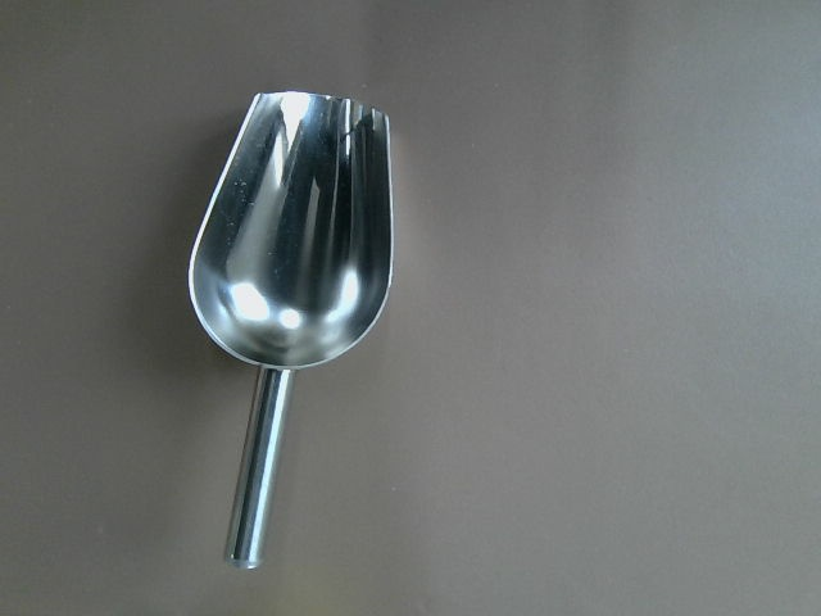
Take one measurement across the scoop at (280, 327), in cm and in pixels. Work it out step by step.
Physical size ≈ 8.0 cm
Endpoints: (190, 294), (343, 351)
Apparent size = √((343 − 190)² + (351 − 294)²) = 163 px
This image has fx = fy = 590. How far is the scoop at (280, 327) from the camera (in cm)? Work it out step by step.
Distance = focal length × physical size ÷ apparent size = 590 × 8.0 ÷ 163 = 29.0 cm
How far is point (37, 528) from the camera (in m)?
0.334
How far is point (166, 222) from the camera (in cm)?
32.2
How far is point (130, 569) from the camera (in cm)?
33.3
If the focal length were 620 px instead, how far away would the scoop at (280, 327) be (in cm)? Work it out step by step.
Distance = focal length × physical size ÷ apparent size = 620 × 8.0 ÷ 163 = 30.4 cm
